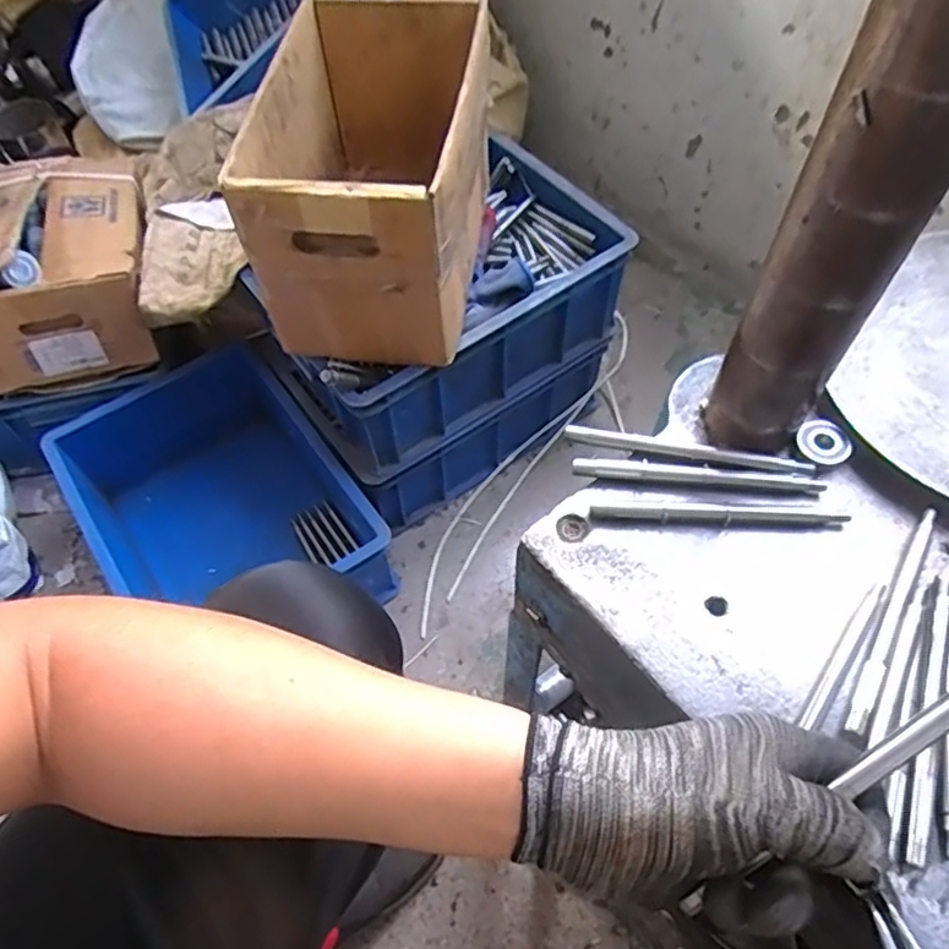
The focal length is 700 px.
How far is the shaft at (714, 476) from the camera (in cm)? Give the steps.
Edge pixels: (572, 466), (826, 489)
Real span: about 17.1 cm
Span in the image = sqrt((826 - 572)^2 + (489 - 466)^2) = 255 px
Depth = focal length * real span / span in the image = 700 * 17.1 / 255 = 46.9 cm
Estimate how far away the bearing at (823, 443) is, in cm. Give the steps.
Edge pixels: (795, 444), (852, 444)
Real span: about 3.9 cm
Span in the image = 852 - 795 = 57 px
Depth = focal length * real span / span in the image = 700 * 3.9 / 57 = 47.9 cm
